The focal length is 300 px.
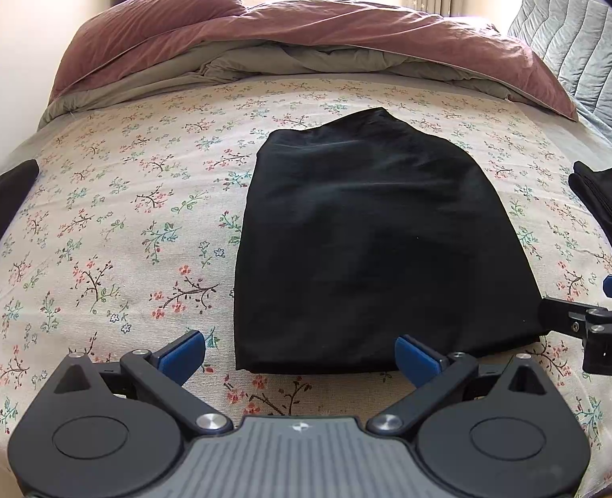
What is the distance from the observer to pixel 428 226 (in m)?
0.22

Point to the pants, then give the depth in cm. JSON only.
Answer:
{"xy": [369, 248], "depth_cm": 20.0}

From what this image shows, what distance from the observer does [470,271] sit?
192 millimetres

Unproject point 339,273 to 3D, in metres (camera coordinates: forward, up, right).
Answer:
(0.187, -0.015, 0.021)

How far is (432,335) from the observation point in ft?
0.53

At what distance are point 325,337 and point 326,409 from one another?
0.04 m

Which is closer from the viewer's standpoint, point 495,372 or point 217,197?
point 495,372

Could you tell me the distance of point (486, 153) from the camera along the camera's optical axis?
36.1 centimetres

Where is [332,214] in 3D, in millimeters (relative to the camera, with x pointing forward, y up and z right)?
(219, 26, 19)

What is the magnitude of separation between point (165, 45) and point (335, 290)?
0.74m

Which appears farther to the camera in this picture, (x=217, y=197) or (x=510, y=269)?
(x=217, y=197)

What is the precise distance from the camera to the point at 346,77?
571 millimetres

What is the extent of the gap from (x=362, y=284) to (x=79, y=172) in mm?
466

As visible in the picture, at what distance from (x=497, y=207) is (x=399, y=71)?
1.804ft

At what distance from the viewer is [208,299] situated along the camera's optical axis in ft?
0.69

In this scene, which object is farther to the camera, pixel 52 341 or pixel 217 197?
pixel 217 197

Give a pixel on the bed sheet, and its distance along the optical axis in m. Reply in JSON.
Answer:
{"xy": [122, 233], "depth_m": 0.260}

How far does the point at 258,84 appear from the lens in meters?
0.55

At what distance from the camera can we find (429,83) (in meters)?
0.59
